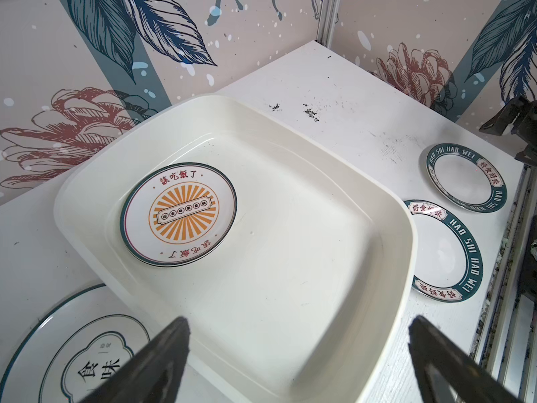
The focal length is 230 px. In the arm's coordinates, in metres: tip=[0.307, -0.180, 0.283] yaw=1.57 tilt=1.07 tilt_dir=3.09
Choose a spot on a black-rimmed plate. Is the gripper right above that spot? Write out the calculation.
Black-rimmed plate: pixel (82, 356)
Where the gripper would land: (278, 352)
Error right in the image ~ -0.248 m
Error up in the image ~ -0.004 m
Image right, in the arm's axes = (cos(yaw), sin(yaw)) = (cos(1.57), sin(1.57)) = (0.001, 1.000)
Image up, in the arm's axes = (-sin(yaw), cos(yaw)) = (-1.000, 0.001)
Move = error right * image right + error up * image up = -0.248 * (0.001, 1.000) + (-0.004) * (-1.000, 0.001) = (0.004, -0.248) m
New position = tip + move = (0.307, -0.180) + (0.004, -0.248) = (0.311, -0.428) m
Distance to move = sqrt(0.004**2 + (-0.248)**2) = 0.248 m
Lined up (within 0.02 m)? 0.248 >= 0.02, so no
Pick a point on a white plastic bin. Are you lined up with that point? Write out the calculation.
White plastic bin: pixel (292, 279)
Where the gripper would land: (278, 352)
Error right in the image ~ 0.018 m
Error up in the image ~ 0.093 m
Image right, in the arm's axes = (cos(yaw), sin(yaw)) = (cos(1.57), sin(1.57)) = (0.001, 1.000)
Image up, in the arm's axes = (-sin(yaw), cos(yaw)) = (-1.000, 0.001)
Move = error right * image right + error up * image up = 0.018 * (0.001, 1.000) + 0.093 * (-1.000, 0.001) = (-0.093, 0.018) m
New position = tip + move = (0.307, -0.180) + (-0.093, 0.018) = (0.214, -0.162) m
Distance to move = sqrt((-0.093)**2 + 0.018**2) = 0.095 m
Lined up (within 0.02 m)? 0.095 >= 0.02, so no
